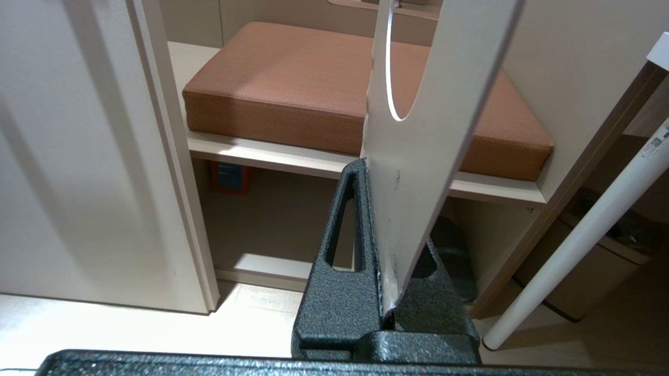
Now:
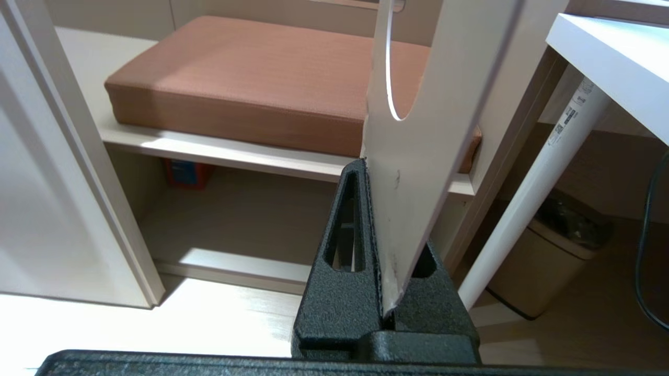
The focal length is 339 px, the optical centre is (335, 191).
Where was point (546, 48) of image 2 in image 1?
[646, 64]
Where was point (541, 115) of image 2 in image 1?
[627, 127]
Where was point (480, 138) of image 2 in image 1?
[551, 147]
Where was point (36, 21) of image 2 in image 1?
[155, 35]
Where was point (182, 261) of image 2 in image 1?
[236, 267]
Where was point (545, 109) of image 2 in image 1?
[632, 121]
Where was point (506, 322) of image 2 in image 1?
[550, 325]
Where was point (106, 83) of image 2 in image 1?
[185, 91]
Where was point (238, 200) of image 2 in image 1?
[282, 205]
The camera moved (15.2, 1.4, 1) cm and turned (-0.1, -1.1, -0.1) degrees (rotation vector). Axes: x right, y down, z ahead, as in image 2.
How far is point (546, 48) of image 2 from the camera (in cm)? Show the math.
In image 1: (646, 64)
Lens distortion: small
Without the rotation = (646, 64) rotated by (0.1, 1.1, 0.1) degrees = (659, 62)
Parallax in x = 659 − 546 = 113 px
Pixels from centre = 659 − 335 = 324 px
Depth = (focal length × move right − pixels from centre × move ahead) ÷ parallax = (339 × 15.2 − 324 × 1) ÷ 113 = (5152.8 − 324) ÷ 113 = 4828.8 ÷ 113 = 42.7 cm
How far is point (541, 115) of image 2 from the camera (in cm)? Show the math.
In image 1: (627, 127)
Lens distortion: small
Without the rotation = (627, 127) rotated by (0.1, 1.1, 0.1) degrees = (639, 126)
Parallax in x = 639 − 541 = 98 px
Pixels from centre = 639 − 335 = 304 px
Depth = (focal length × move right − pixels from centre × move ahead) ÷ parallax = (339 × 15.2 − 304 × 1) ÷ 98 = (5152.8 − 304) ÷ 98 = 4848.8 ÷ 98 = 49.5 cm
